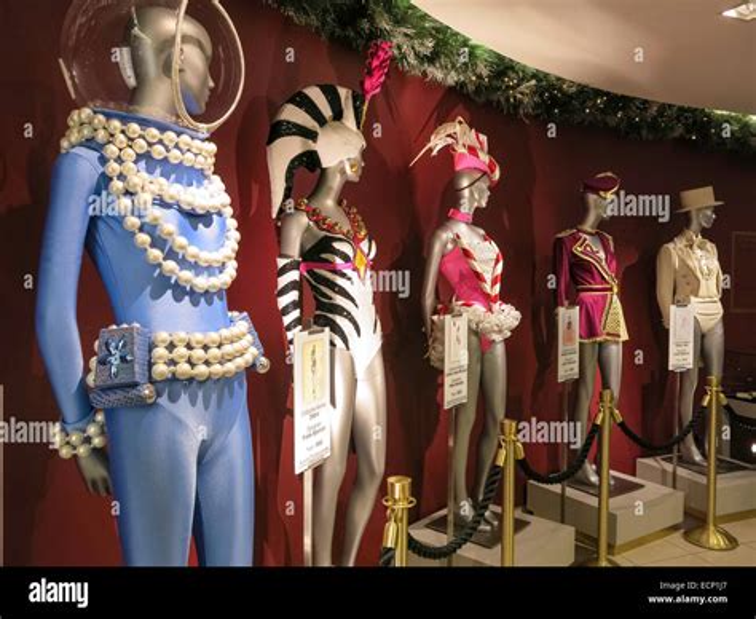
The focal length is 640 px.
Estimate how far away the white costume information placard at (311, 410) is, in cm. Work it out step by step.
Opposite edges: (313, 327), (312, 469)
Physical size ≈ 36.2 cm
Size in pixels = √((313 - 312)² + (469 - 327)²) = 142 px
Depth = focal length · physical size / size in pixels = 640 · 36.2 / 142 = 163.2 cm
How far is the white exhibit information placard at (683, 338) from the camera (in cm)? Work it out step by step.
Opposite edges: (682, 305), (680, 372)
Physical size ≈ 37.7 cm
Size in pixels = √((682 - 680)² + (372 - 305)²) = 67 px
Depth = focal length · physical size / size in pixels = 640 · 37.7 / 67 = 360.1 cm
